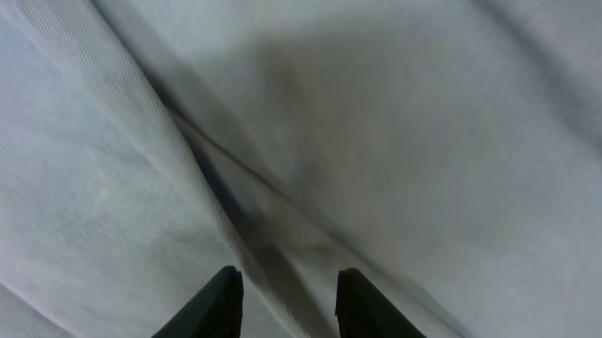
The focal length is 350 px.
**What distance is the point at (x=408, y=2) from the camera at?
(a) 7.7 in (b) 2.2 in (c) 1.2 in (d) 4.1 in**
d

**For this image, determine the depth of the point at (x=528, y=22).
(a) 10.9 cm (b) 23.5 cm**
a

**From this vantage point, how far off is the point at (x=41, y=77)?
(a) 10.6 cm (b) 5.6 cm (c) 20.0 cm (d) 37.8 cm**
a

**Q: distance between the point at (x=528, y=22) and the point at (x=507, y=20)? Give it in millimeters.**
7 mm

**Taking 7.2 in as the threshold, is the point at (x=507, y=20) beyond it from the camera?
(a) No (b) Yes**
a

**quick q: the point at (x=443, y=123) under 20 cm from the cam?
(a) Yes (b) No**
a

